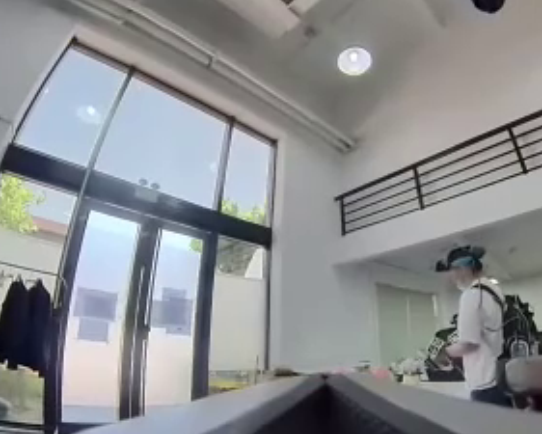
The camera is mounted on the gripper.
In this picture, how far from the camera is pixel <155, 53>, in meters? I'd say 3.502 m.
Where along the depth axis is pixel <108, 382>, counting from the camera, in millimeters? Depth: 2478 mm.
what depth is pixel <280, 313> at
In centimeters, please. Depth: 368.2 cm.
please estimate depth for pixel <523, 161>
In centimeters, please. 270.7 cm from the camera.
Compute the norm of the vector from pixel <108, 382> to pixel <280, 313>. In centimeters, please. Just about 214.6 cm.
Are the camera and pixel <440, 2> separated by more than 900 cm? nope
